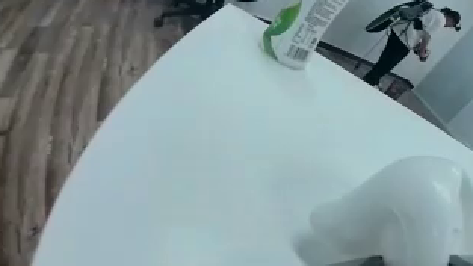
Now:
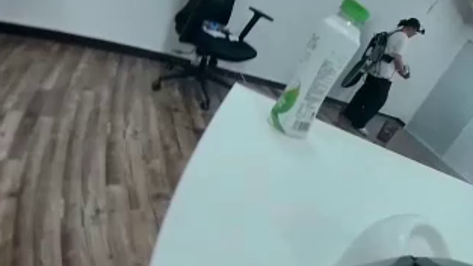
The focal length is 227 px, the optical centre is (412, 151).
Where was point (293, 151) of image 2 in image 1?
[286, 84]
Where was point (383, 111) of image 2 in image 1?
[394, 70]
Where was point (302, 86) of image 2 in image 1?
[304, 4]
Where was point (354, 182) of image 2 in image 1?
[354, 129]
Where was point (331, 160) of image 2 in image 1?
[330, 101]
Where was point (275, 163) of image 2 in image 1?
[258, 93]
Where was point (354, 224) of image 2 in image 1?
[348, 179]
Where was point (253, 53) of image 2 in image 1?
out of view
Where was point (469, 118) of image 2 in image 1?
out of view
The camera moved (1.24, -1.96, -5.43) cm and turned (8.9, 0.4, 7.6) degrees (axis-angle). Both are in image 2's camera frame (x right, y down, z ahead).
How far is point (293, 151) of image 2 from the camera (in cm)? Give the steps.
In image 1: (286, 84)
Lens distortion: too large to triangulate
Estimated depth ≈ 27.5 cm
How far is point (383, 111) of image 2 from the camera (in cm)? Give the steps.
In image 1: (394, 70)
Lens distortion: small
Corrected for the turn = (394, 70) rotated by (-8.9, -0.4, -7.6) degrees = (385, 111)
Shift in x = 385 − 383 = 2 px, too small to triangulate
Estimated depth ≈ 437.4 cm
